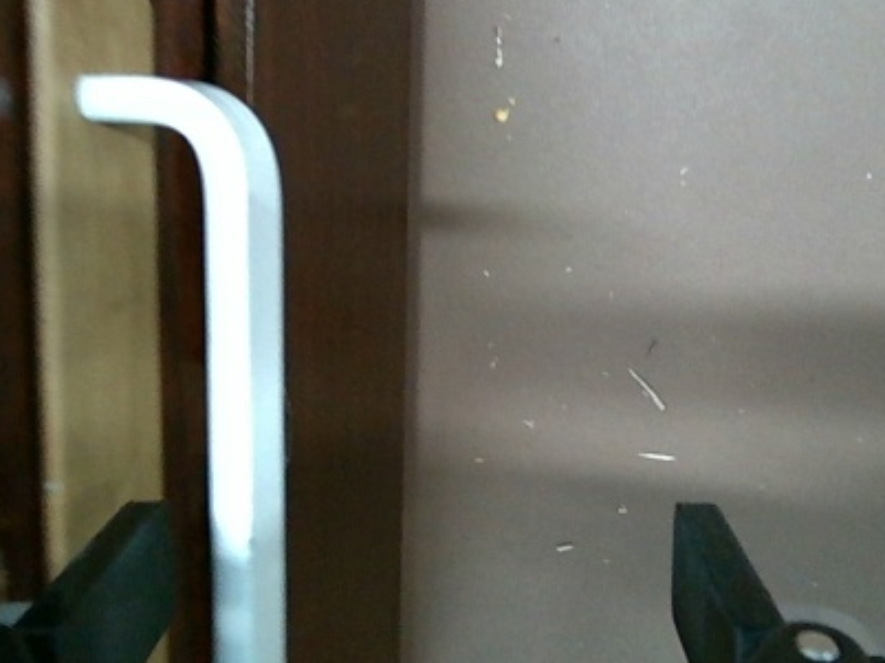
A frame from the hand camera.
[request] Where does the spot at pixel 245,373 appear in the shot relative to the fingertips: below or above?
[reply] Above.
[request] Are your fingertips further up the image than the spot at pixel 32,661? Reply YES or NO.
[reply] YES.
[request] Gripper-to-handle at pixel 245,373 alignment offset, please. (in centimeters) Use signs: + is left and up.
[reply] [2.8, 3.6]
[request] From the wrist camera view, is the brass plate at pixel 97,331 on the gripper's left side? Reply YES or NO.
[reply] YES.
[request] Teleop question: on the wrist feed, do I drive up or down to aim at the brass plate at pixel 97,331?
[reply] up
